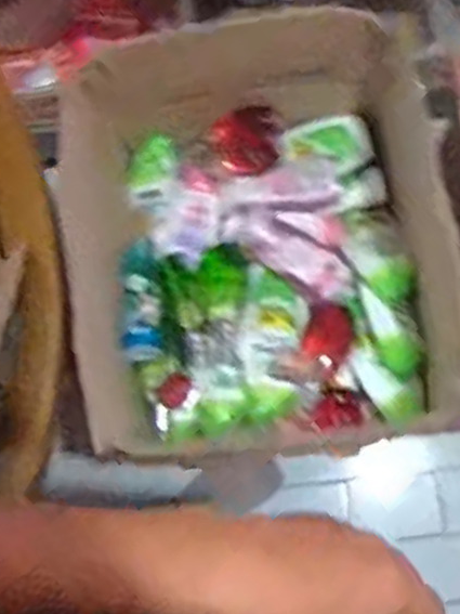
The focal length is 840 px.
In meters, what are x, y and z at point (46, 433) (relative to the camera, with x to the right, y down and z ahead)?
(-0.177, 0.120, 0.860)

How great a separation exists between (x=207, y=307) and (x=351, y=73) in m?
0.279

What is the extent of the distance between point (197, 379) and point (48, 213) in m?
0.217

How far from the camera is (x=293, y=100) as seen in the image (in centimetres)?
86.4

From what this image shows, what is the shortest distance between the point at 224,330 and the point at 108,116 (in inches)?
9.53

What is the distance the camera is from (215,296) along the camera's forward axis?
878mm

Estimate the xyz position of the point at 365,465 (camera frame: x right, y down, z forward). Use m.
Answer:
(0.220, 0.252, 1.388)

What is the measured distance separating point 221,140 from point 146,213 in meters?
0.113

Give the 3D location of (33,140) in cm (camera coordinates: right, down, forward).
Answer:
(-17.4, -14.9, 75.4)

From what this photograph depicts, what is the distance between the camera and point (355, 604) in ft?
1.369

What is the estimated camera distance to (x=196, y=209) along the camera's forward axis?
0.900m

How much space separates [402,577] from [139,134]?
57.2cm

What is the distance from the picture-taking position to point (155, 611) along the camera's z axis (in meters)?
0.416

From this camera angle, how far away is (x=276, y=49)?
0.781 meters

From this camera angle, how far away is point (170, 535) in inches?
16.74

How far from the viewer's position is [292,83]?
0.836 metres

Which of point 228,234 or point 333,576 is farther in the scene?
point 228,234

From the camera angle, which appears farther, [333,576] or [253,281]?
[253,281]

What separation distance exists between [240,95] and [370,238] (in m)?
0.200

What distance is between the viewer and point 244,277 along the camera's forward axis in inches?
34.71

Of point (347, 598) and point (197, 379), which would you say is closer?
point (347, 598)
